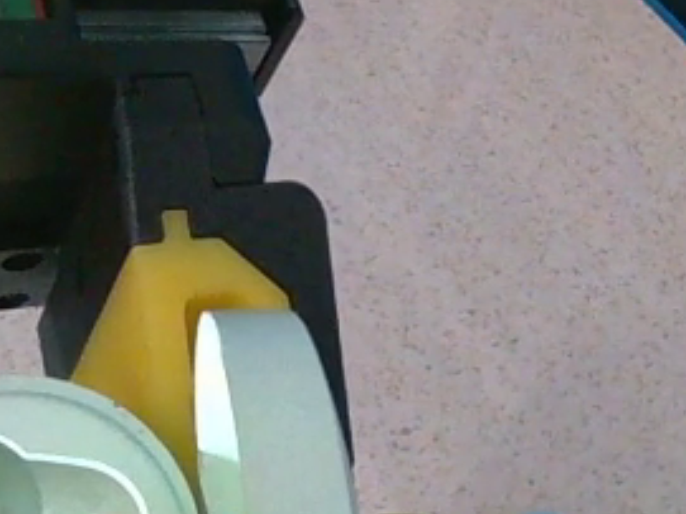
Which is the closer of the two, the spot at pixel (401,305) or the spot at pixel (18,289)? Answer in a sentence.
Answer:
Looking at the spot at pixel (401,305) and the spot at pixel (18,289), what sits nearer the lens is the spot at pixel (18,289).
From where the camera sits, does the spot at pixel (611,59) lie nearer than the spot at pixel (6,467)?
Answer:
No
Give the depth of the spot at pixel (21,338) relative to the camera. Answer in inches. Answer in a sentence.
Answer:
The scene depth at the spot at pixel (21,338) is 18.8 inches.
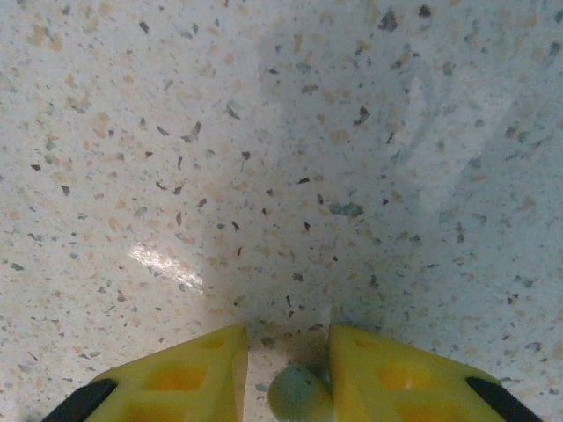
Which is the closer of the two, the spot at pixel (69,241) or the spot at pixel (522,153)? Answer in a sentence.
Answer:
Looking at the spot at pixel (69,241) and the spot at pixel (522,153), what sits nearer the lens is the spot at pixel (522,153).
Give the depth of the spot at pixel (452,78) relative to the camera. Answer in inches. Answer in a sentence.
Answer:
The scene depth at the spot at pixel (452,78) is 2.6 inches.
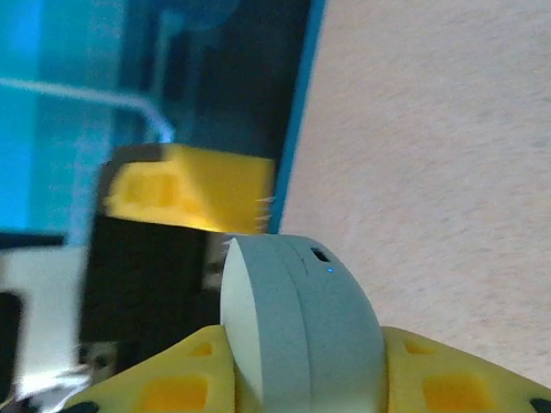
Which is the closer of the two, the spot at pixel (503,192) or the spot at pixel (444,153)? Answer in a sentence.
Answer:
Looking at the spot at pixel (503,192) and the spot at pixel (444,153), what sits nearer the lens is the spot at pixel (503,192).
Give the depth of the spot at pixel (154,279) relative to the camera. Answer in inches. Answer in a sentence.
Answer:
The scene depth at the spot at pixel (154,279) is 7.3 inches.
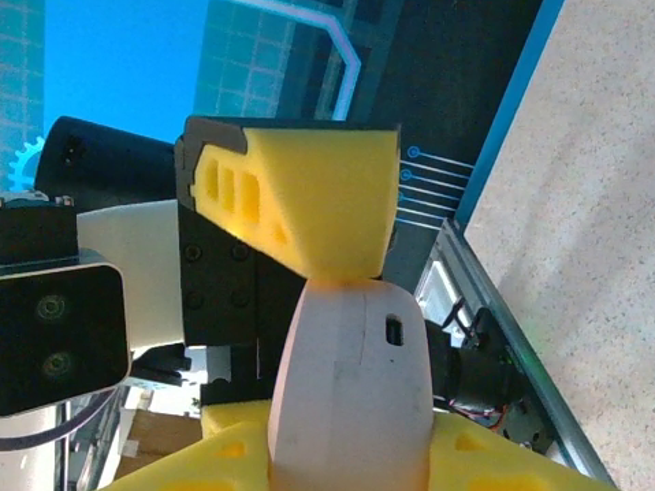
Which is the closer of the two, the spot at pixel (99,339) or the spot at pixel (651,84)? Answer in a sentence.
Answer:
Looking at the spot at pixel (99,339) and the spot at pixel (651,84), what sits nearer the lens is the spot at pixel (99,339).
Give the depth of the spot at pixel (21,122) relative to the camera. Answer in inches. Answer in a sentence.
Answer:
The scene depth at the spot at pixel (21,122) is 28.6 inches.
